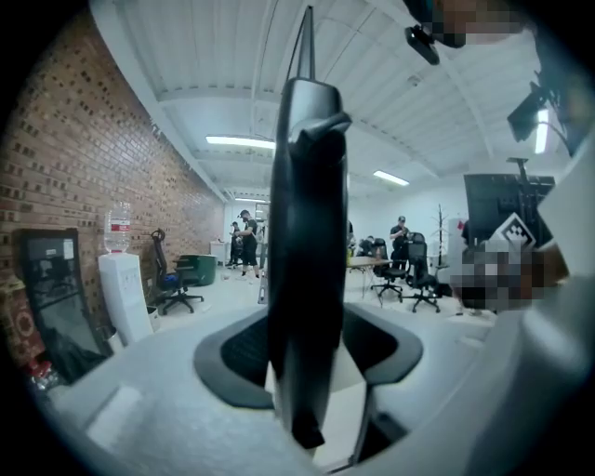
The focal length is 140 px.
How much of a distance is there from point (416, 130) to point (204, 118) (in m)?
3.331

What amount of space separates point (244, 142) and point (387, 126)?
2183mm

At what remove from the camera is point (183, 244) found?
2.206m

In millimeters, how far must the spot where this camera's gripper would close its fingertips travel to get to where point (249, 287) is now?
2700

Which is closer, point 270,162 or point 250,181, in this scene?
point 270,162

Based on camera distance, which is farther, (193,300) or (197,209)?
(197,209)

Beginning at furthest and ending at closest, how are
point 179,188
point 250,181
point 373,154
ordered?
point 250,181
point 373,154
point 179,188

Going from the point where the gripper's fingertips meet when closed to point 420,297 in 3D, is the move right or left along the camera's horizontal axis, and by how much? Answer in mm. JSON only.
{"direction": "right", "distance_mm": 1660}

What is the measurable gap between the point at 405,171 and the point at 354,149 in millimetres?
1666

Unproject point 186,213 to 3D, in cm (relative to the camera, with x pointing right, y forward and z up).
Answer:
(-225.1, 227.2, 43.1)

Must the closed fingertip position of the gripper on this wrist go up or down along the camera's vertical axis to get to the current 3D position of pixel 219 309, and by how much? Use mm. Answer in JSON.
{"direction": "down", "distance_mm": 918}

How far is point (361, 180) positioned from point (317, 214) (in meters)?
4.195

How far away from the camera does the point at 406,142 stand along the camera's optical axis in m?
1.904

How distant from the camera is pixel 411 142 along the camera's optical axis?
1866 millimetres

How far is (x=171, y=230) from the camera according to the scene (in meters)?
1.790

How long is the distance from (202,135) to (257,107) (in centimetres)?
120.6

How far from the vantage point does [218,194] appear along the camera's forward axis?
13.525 feet

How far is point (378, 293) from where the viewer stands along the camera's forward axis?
7.469ft

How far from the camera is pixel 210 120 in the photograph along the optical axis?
5.162 feet

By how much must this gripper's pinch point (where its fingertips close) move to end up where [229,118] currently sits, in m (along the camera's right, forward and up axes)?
(-1.110, 1.509, 1.826)

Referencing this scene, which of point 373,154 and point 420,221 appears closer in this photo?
point 373,154

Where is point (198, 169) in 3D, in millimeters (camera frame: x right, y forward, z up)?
(-2277, 2518, 1450)

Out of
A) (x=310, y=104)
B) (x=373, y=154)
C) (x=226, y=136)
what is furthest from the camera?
(x=373, y=154)

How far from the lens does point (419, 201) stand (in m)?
2.984

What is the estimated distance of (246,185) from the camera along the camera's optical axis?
3991 millimetres

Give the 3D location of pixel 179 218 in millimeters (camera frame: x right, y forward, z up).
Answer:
(-2174, 2034, 311)

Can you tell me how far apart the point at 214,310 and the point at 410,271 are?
8.964 feet
